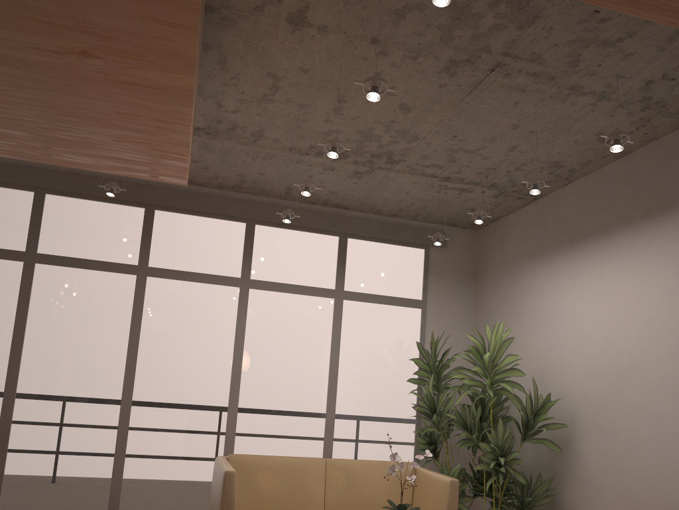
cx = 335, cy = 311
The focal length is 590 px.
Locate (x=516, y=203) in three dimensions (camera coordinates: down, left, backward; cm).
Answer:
(-109, -183, -589)

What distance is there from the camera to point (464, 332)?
21.9 feet

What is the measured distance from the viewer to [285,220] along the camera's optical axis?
545 centimetres

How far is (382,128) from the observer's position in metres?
4.47

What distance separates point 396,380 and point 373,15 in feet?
13.2

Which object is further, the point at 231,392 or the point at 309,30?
the point at 231,392

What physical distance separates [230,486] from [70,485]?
227 cm

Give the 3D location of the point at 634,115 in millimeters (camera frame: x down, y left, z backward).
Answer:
(-1343, -2046, -4002)

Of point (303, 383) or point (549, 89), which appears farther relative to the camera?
point (303, 383)

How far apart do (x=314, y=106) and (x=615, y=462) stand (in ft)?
11.3

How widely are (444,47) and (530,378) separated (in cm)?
329

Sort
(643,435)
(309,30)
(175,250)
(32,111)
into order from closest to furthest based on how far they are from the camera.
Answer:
1. (32,111)
2. (309,30)
3. (643,435)
4. (175,250)

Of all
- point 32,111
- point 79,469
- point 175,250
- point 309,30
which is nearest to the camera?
point 32,111

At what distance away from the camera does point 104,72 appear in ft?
8.04

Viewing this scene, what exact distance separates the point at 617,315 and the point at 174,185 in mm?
4313

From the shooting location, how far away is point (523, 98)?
12.8 feet

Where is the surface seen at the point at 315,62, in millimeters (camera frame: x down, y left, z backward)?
(-1554, 124, -3656)

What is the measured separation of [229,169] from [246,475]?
2806 millimetres

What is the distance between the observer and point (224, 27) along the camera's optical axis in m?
3.37

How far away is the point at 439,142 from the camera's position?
464 centimetres

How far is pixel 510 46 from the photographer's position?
335 cm

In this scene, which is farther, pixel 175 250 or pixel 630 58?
pixel 175 250

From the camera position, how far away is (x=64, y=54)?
2.34 meters
